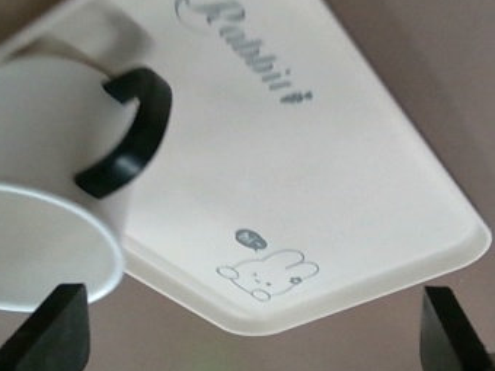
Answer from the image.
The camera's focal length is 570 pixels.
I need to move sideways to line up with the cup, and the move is thirteen centimetres left.
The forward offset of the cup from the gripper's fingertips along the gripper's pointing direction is eleven centimetres.
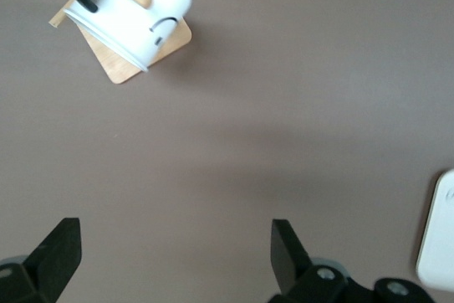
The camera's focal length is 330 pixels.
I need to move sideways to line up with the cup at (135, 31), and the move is four centimetres left.
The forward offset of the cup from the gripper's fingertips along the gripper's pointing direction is thirteen centimetres.
